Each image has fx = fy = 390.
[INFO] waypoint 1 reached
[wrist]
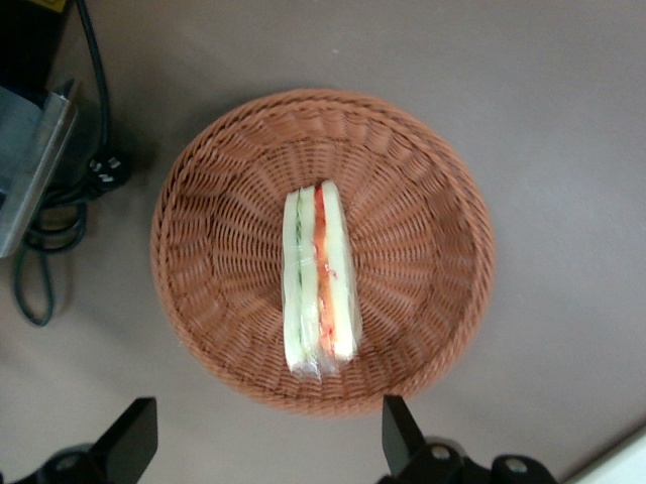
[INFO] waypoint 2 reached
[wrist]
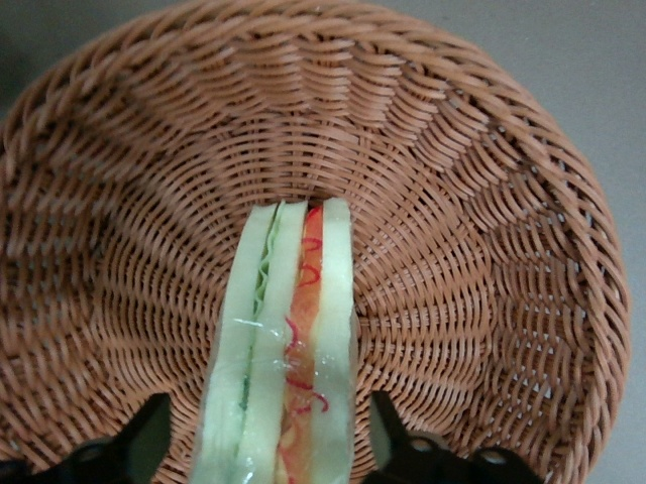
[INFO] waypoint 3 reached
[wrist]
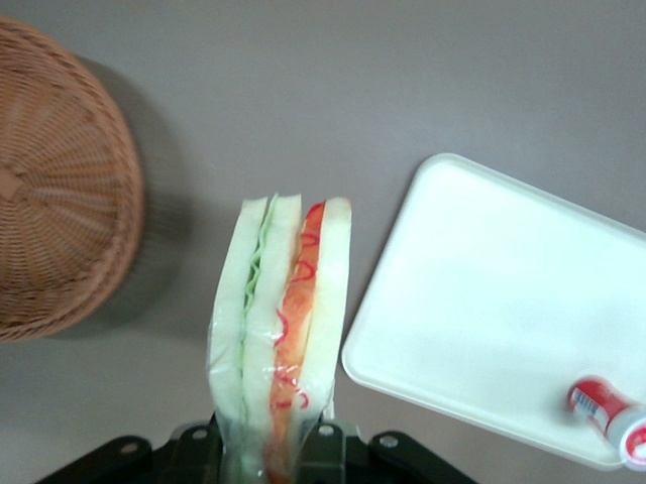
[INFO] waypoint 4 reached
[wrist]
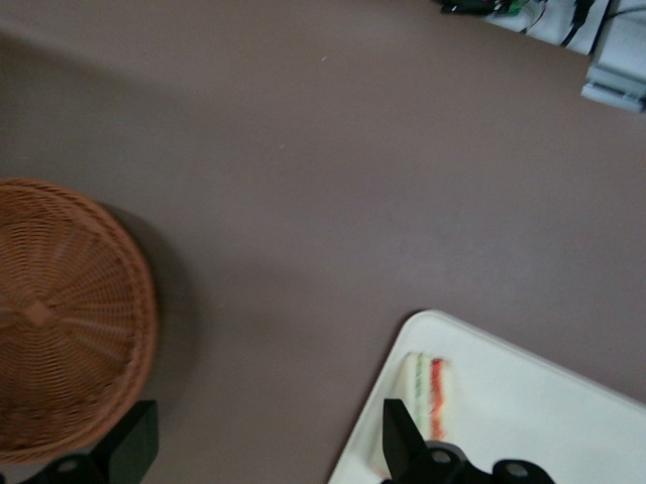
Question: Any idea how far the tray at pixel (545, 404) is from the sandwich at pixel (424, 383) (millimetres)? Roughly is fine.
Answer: 144 mm

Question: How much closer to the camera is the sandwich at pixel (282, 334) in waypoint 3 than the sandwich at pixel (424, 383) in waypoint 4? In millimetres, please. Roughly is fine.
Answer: 323 mm

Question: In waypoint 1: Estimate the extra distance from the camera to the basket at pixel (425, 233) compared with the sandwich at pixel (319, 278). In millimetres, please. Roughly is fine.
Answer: 58 mm

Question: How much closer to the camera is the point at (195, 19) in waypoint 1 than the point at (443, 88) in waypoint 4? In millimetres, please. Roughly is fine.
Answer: 120 mm

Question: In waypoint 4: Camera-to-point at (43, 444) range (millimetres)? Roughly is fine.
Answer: 401 mm

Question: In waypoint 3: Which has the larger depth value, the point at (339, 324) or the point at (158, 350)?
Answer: The point at (158, 350)

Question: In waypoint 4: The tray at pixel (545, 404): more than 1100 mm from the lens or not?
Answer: No

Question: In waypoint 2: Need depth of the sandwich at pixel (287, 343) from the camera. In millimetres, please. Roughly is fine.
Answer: 142 mm

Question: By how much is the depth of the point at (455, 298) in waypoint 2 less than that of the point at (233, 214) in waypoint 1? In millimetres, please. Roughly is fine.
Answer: 165 mm

